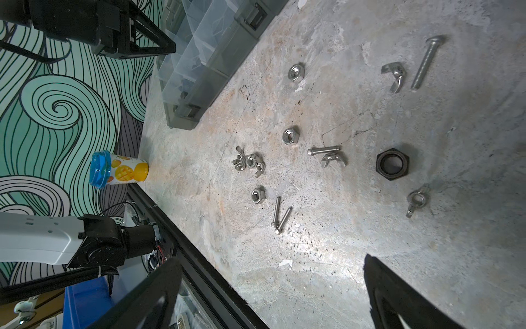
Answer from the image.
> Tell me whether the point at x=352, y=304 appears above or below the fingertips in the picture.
below
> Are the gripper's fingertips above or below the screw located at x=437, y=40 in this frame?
below
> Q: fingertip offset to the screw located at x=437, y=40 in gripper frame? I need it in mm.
139 millimetres to the right, then 105 millimetres up, then 117 millimetres forward
